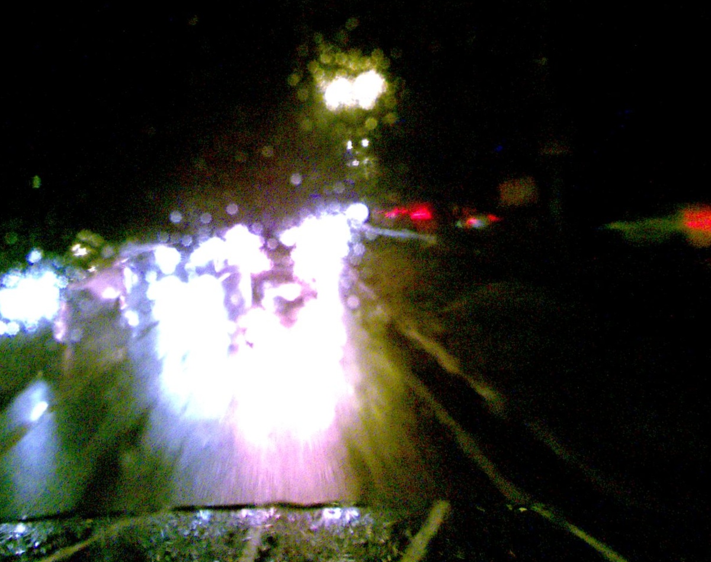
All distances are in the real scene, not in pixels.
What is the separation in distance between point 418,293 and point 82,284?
6.19 meters

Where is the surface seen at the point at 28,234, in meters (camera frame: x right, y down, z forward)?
(-17.03, -2.32, 25.83)

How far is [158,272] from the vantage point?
757 inches

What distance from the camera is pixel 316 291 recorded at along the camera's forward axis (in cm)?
1289

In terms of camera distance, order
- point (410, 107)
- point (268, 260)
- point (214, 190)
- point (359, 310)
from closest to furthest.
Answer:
point (410, 107)
point (359, 310)
point (268, 260)
point (214, 190)

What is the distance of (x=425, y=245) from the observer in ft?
55.8

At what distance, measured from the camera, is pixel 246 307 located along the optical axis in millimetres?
11576

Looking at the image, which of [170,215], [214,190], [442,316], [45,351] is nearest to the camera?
[45,351]

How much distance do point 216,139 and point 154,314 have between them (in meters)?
56.5

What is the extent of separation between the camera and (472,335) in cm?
713

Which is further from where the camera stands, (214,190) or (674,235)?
(214,190)

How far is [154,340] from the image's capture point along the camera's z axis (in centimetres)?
768

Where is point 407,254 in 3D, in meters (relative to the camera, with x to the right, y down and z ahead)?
(1.59, -0.84, 17.24)

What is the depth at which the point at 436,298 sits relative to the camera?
10068mm

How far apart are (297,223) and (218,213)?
54194 mm

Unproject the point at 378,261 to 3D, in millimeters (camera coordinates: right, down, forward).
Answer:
(707, -642, 17511)

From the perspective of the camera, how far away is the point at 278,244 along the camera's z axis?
1187cm

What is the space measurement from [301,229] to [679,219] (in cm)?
1103

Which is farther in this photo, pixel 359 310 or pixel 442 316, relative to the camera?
pixel 359 310

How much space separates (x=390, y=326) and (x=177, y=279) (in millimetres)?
10764

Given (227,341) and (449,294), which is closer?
(227,341)

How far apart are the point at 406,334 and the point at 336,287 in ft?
18.2

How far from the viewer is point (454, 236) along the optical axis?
13.6m
